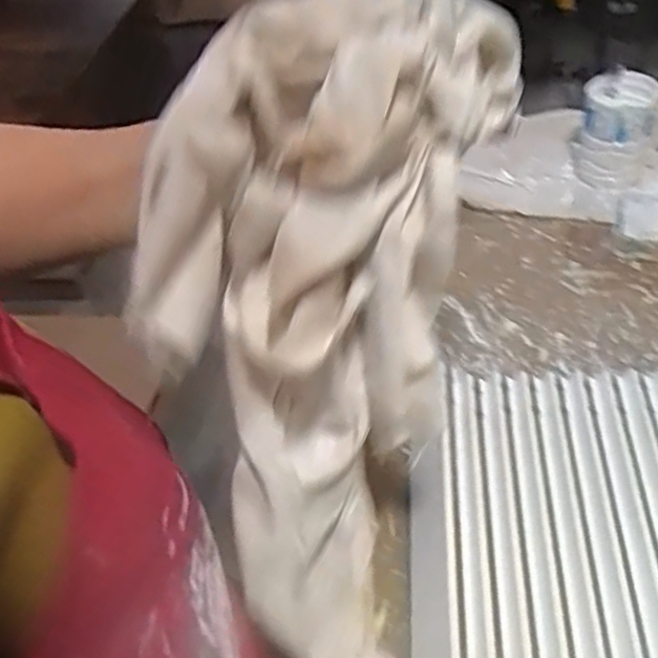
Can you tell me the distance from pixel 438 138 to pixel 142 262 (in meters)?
0.125

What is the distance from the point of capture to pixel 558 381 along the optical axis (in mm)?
481

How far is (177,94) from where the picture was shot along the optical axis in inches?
10.14

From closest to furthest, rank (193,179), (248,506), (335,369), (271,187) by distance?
(193,179), (271,187), (335,369), (248,506)

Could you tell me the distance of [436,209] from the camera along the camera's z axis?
0.959 ft

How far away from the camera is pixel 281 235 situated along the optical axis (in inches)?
11.08

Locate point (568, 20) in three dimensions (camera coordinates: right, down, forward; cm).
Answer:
(47.3, -60.7, 143.2)

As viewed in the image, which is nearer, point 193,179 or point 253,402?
point 193,179

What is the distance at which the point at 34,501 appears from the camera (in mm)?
206

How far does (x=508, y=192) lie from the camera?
2.339 feet

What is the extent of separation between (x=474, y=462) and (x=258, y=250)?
22.5cm

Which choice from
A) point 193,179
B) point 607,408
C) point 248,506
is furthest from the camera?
point 607,408

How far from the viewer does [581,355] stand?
550 millimetres

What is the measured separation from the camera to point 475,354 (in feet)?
1.845

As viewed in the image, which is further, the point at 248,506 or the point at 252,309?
the point at 248,506

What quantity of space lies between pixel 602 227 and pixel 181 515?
1.676 feet

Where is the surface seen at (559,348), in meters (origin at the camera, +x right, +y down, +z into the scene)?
(0.182, 0.016, 0.555)

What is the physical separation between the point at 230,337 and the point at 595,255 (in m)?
0.427

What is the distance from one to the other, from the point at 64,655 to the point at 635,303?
20.21 inches

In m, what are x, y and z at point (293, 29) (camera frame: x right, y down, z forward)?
(-0.013, -0.112, 0.281)

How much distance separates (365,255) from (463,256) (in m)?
0.376

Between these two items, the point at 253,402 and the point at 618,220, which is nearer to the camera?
the point at 253,402

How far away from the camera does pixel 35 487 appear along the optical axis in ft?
0.681
